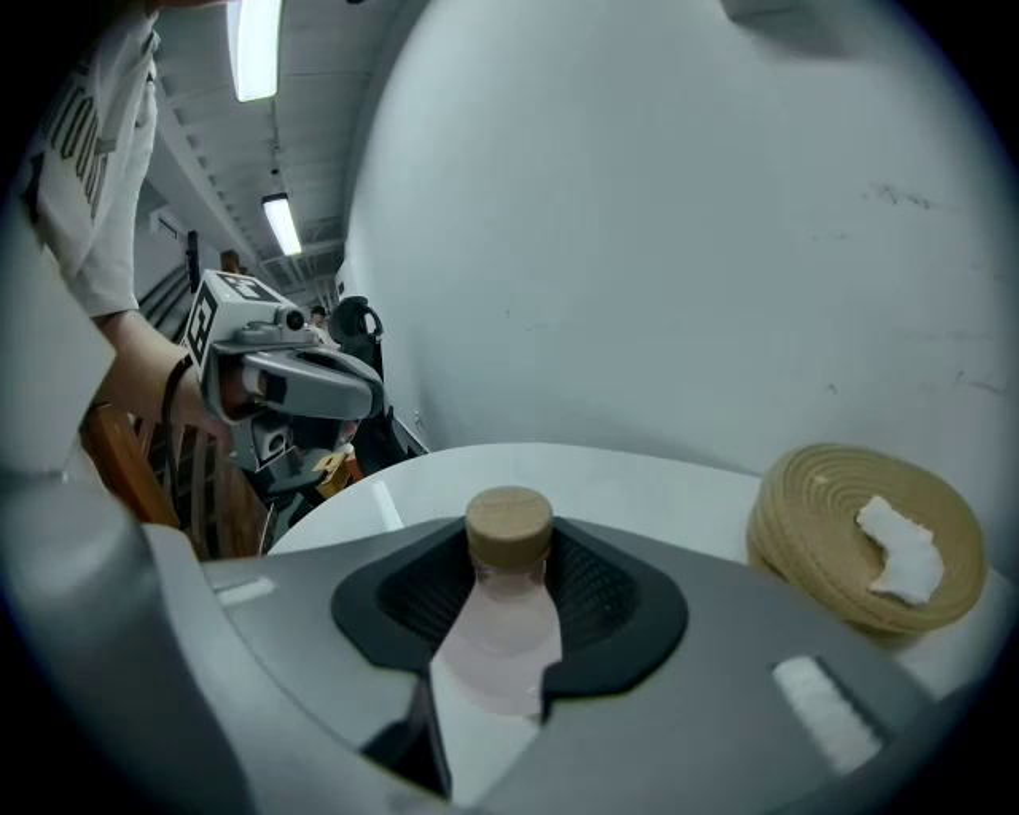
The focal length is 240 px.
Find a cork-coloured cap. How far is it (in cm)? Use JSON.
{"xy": [500, 545], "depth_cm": 8.4}
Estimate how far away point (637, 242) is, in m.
0.248
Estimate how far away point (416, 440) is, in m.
1.966
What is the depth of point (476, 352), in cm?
65.2
